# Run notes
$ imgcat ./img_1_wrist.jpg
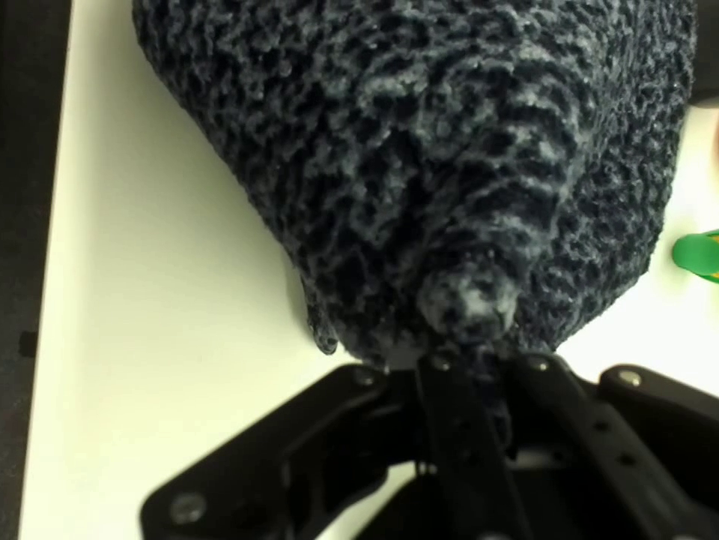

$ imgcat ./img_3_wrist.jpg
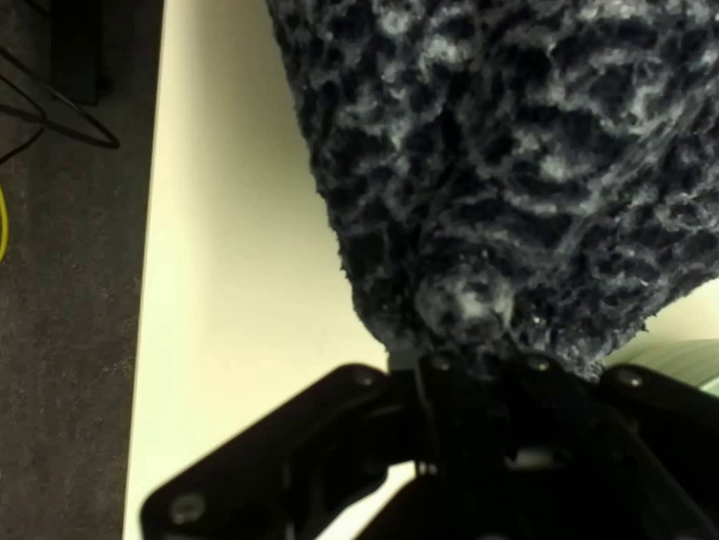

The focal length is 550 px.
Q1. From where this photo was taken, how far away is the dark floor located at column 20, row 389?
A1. 1126 mm.

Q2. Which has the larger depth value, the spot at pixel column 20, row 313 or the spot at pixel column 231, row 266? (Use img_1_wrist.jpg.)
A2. The spot at pixel column 20, row 313.

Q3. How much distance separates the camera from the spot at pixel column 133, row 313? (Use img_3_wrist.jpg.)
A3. 1113 mm.

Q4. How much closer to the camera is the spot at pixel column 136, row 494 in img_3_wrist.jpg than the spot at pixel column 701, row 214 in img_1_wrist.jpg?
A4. 160 mm.

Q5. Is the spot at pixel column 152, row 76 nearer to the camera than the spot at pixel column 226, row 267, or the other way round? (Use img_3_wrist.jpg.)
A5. The spot at pixel column 226, row 267.

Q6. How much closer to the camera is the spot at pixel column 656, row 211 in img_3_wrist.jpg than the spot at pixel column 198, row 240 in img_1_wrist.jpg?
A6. 208 mm.

